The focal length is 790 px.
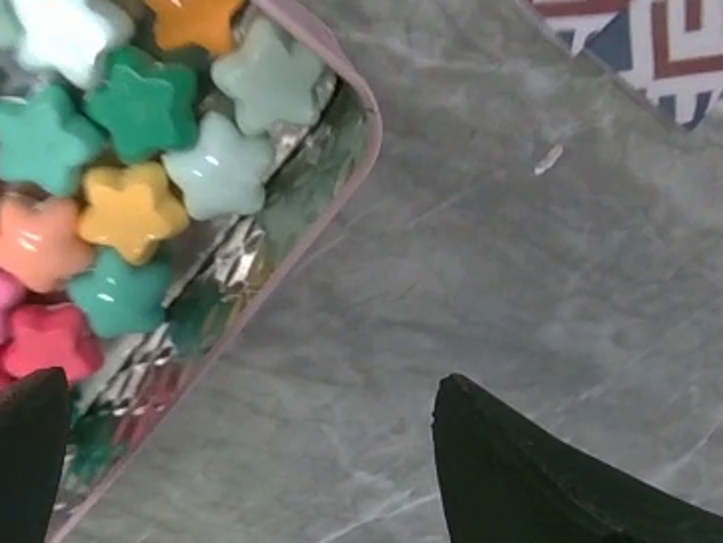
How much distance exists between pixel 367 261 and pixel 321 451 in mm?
62

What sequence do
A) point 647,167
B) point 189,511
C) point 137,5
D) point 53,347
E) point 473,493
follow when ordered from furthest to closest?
1. point 189,511
2. point 647,167
3. point 53,347
4. point 137,5
5. point 473,493

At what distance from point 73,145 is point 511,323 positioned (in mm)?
125

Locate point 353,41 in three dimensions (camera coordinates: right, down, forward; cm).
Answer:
(-0.2, -5.1, 17.8)

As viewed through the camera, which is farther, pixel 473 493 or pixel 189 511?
pixel 189 511

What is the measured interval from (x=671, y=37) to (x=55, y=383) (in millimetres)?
150

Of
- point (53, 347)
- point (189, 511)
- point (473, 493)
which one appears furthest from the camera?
point (189, 511)

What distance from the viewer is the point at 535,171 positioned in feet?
0.659

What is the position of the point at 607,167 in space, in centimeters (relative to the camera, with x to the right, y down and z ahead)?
(6.1, -2.6, 20.4)

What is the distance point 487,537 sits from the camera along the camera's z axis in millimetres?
111

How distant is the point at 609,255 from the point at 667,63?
0.174 feet

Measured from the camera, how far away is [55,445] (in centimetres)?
13.5

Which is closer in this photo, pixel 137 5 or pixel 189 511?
pixel 137 5

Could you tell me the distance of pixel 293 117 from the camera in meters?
0.164

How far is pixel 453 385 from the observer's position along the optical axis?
0.451ft

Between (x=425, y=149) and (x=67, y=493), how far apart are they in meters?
0.117

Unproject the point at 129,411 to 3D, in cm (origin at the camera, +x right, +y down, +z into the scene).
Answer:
(-5.4, 3.3, 17.9)

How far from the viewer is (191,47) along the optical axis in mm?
164

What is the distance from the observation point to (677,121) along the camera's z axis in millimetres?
187

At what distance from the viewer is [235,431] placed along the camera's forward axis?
221mm

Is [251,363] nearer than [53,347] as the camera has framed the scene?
No

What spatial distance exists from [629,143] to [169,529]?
0.553 feet

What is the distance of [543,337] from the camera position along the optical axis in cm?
22.5
